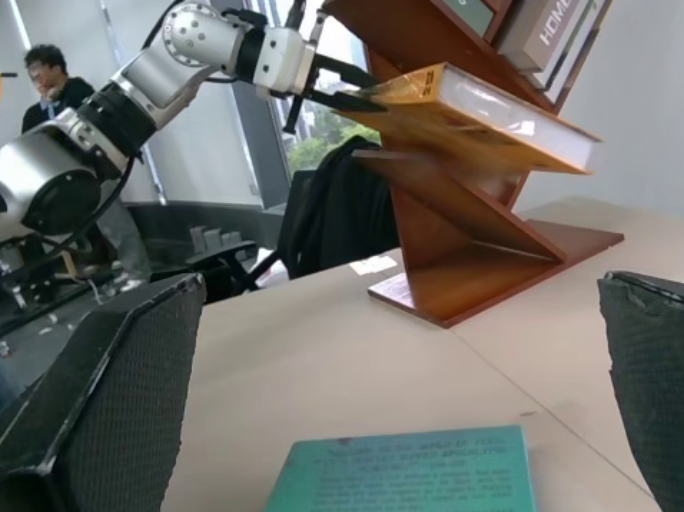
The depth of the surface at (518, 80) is 22.3 inches.
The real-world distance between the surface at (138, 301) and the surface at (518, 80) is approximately 22.0 inches.
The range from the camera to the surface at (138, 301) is 3.3 inches.
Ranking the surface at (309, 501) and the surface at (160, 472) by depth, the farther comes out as the surface at (309, 501).
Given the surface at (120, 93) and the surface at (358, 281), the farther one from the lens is the surface at (358, 281).
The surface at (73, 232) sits 19.2 inches from the camera.
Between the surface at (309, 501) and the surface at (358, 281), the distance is 16.9 inches.
